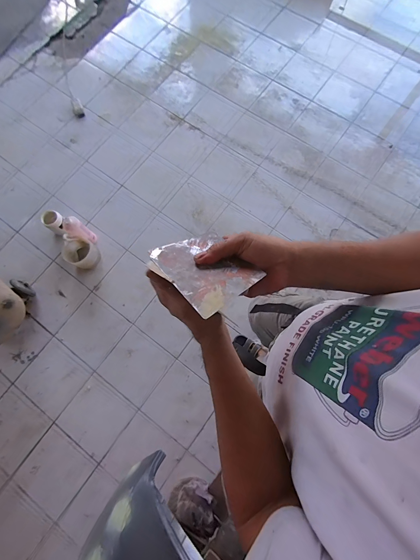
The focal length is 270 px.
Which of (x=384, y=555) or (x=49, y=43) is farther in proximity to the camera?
(x=49, y=43)

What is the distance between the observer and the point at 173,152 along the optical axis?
5.453 feet

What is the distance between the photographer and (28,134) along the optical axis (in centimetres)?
170.4

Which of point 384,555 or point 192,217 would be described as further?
point 192,217

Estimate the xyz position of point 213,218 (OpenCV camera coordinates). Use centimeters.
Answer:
(1.9, -35.8, 155.3)

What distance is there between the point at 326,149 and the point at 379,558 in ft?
6.147

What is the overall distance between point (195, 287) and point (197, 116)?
5.728 ft

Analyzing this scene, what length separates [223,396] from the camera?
35.3 centimetres

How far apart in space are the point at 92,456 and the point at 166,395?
0.436 metres

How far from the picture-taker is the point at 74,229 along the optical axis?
136.2 cm

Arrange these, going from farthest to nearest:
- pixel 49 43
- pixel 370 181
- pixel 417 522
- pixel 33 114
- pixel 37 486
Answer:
pixel 49 43
pixel 33 114
pixel 370 181
pixel 37 486
pixel 417 522

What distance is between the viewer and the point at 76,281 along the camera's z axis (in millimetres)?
1476

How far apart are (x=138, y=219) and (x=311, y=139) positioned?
1166 mm

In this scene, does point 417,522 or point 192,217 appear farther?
point 192,217

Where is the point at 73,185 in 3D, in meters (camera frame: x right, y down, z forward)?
(-0.824, -0.572, 1.619)

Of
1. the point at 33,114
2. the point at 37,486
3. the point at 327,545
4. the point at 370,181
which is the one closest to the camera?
the point at 327,545

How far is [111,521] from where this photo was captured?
28.58 inches

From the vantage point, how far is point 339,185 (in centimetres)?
155.5

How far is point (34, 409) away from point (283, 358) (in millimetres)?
1448

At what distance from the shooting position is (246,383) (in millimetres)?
366

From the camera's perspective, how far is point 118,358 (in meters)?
1.385

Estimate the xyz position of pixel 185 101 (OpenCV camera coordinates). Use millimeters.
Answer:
(-160, -1150, 1719)

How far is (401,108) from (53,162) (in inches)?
87.41
